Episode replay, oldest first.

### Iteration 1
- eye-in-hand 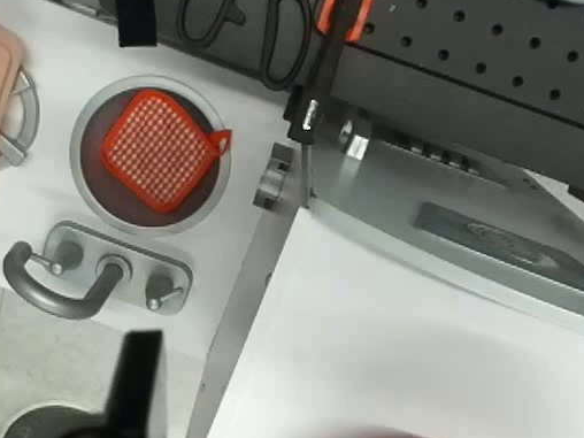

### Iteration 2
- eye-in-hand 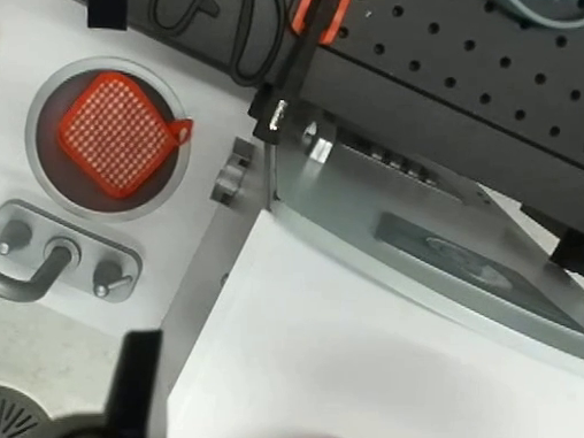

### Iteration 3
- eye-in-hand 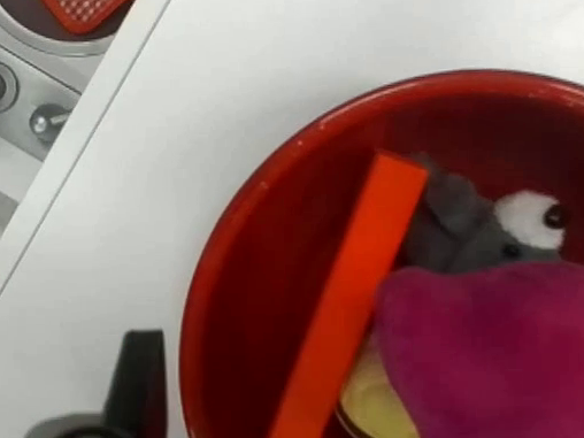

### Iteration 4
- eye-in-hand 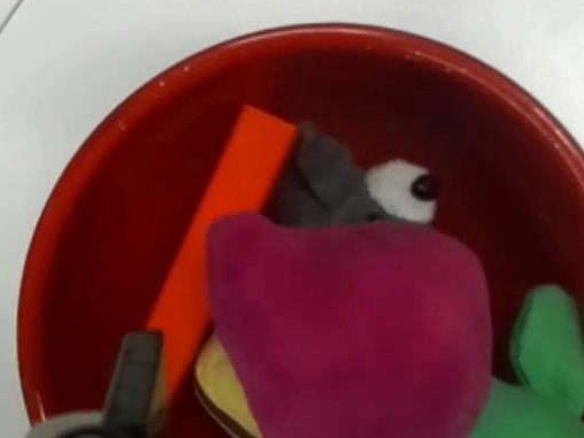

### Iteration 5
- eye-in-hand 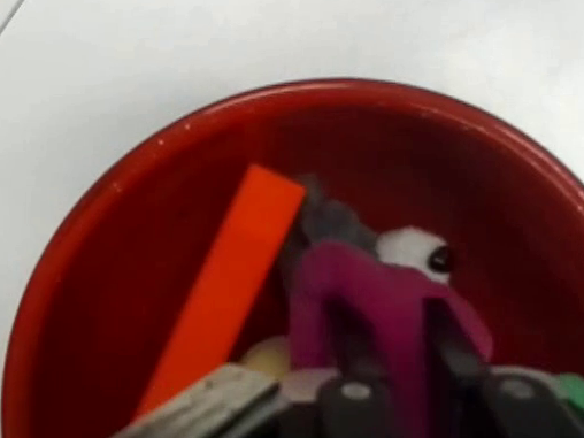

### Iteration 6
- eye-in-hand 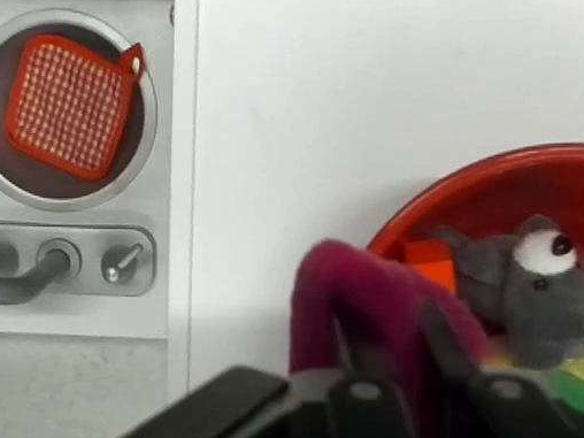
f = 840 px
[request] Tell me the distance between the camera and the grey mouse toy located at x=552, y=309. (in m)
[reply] 0.284
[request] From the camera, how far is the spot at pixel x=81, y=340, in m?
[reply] 1.208
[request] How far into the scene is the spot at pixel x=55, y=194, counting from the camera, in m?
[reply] 0.719
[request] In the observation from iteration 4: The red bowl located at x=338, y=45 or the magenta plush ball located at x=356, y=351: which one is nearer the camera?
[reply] magenta plush ball
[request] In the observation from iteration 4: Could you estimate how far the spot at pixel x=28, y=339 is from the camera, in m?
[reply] 0.204
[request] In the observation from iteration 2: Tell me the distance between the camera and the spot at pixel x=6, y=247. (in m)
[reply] 0.806
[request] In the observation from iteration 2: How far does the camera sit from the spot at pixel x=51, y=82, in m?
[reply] 0.825
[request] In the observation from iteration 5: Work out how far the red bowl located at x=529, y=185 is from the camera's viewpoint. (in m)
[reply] 0.212
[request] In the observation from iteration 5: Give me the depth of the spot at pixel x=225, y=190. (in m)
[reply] 0.221
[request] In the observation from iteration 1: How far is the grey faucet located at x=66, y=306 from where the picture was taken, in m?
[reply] 0.747
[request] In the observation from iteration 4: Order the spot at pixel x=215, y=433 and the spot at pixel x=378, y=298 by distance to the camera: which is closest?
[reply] spot at pixel x=378, y=298
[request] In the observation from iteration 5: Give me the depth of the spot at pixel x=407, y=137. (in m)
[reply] 0.215
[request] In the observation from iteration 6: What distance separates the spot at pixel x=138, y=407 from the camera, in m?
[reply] 1.231
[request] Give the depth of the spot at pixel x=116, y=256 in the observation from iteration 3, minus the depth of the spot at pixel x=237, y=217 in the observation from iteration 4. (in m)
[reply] 0.100
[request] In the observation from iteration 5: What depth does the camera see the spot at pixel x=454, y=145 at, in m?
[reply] 0.213
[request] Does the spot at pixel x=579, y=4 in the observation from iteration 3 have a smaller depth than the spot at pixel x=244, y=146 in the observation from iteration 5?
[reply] no
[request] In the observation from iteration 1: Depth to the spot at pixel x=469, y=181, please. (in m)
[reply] 0.708
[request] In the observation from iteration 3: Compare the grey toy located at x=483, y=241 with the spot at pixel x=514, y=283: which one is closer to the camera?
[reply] spot at pixel x=514, y=283
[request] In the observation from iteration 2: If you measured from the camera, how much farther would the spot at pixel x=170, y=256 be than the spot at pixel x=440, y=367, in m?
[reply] 0.387
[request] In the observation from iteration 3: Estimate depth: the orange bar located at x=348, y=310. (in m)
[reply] 0.232
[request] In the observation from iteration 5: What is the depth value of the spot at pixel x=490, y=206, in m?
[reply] 0.224
